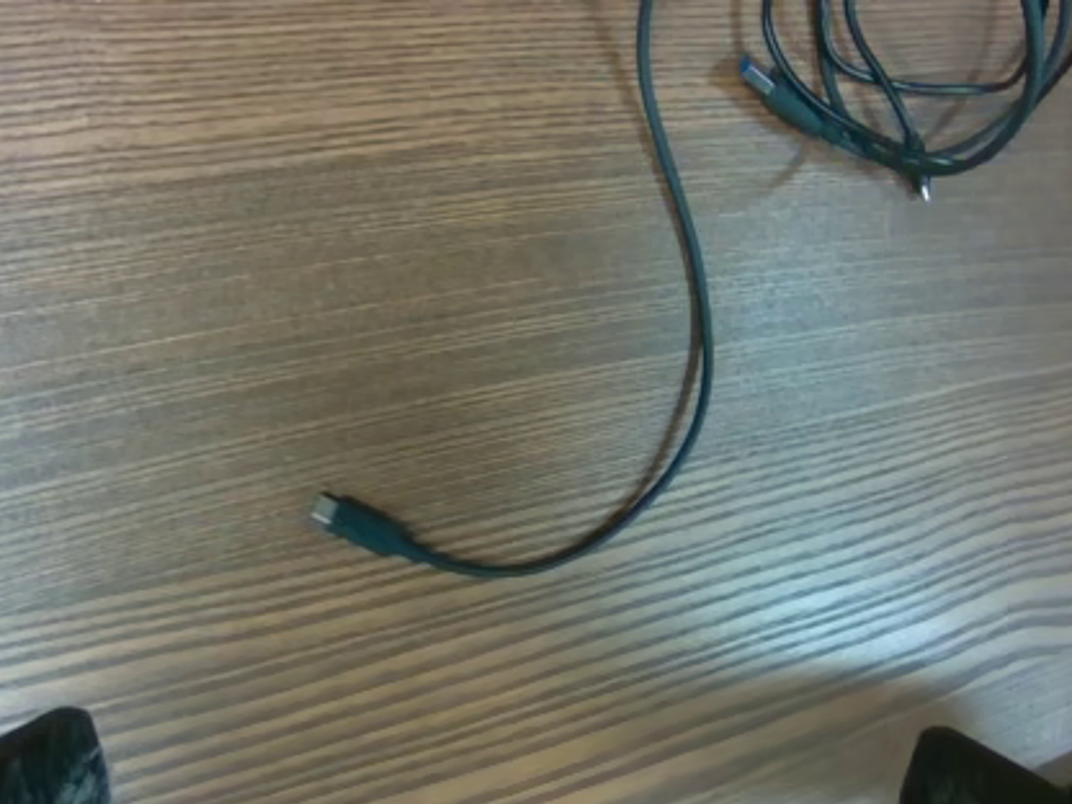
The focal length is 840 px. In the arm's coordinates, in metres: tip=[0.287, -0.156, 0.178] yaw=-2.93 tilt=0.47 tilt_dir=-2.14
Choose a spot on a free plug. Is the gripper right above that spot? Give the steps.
Free plug: pixel (349, 524)
Spot straight below the gripper: (315, 493)
Gap right in the picture ≈ 0.010 m
Gap up in the picture ≈ -0.009 m
Picture right, in the arm's axes = (cos(yaw), sin(yaw)) = (cos(-2.93), sin(-2.93)) = (-0.978, -0.210)
Picture up, in the arm's axes = (-sin(yaw), cos(yaw)) = (0.210, -0.978)
Move = gap right × picture right + gap up × picture up = 0.010 × (-0.978, -0.210) + (-0.009) × (0.210, -0.978) = (-0.012, 0.007) m
Goal = tip + move = (0.287, -0.156) + (-0.012, 0.007) = (0.275, -0.149) m
Length of the move = √((-0.012)² + 0.007²) = 0.014 m
Lined up (within 0.02 m)? 0.014 < 0.02, so yes
